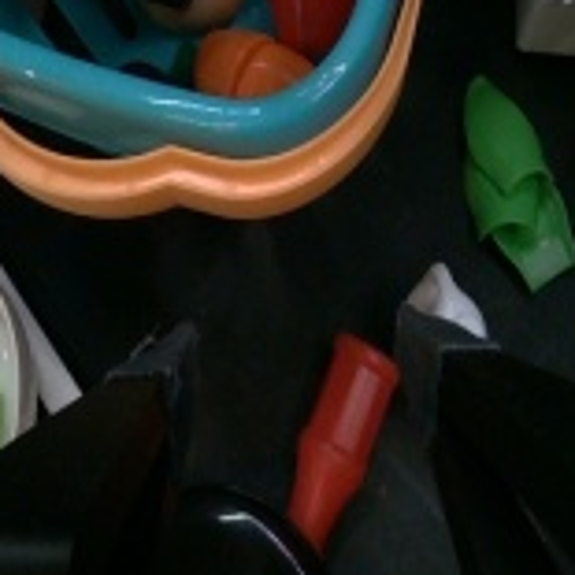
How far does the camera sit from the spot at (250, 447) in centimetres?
Roughly 25.1 cm
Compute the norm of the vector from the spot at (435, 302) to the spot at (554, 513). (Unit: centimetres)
Roughly 13.7 cm
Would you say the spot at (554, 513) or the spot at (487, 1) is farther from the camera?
The spot at (487, 1)
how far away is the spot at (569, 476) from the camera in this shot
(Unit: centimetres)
Roughly 7.8 cm
